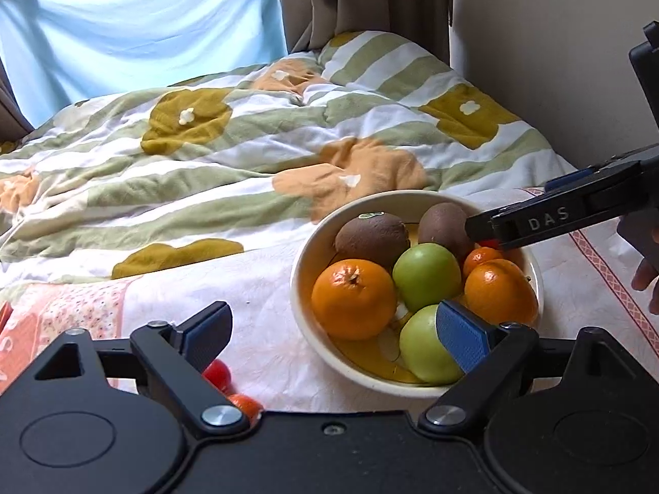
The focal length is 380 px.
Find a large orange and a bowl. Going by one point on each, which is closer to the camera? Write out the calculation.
Large orange: pixel (355, 293), depth ≈ 25.5 cm
Bowl: pixel (409, 205), depth ≈ 35.5 cm
Comparison: 25.5 < 35.5
Closer: large orange
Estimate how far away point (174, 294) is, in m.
0.329
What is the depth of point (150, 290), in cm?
33.6
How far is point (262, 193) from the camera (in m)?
0.680
